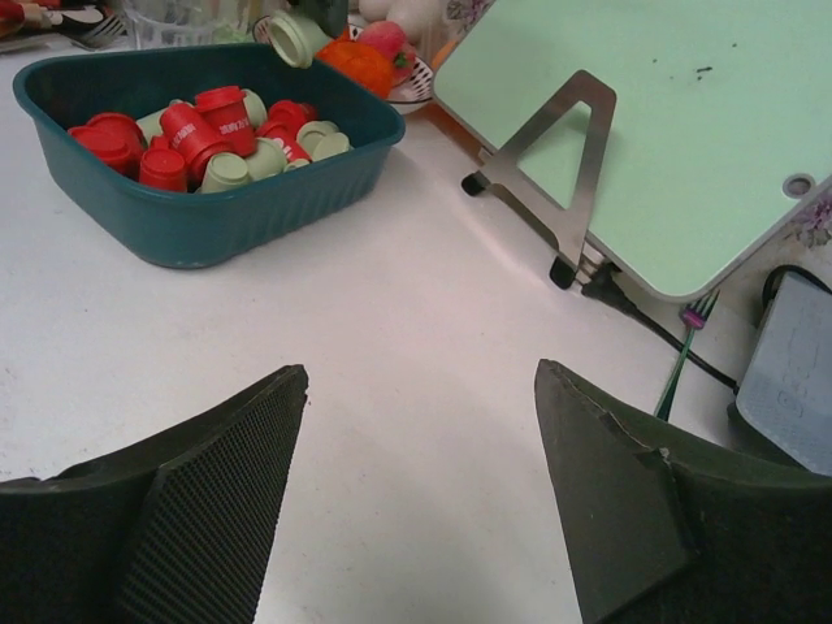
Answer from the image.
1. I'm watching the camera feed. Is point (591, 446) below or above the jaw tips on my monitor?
below
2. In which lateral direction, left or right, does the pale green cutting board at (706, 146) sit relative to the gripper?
right
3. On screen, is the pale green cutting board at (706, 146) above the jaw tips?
yes
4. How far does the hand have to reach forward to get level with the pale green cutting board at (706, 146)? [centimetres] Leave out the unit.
26.0
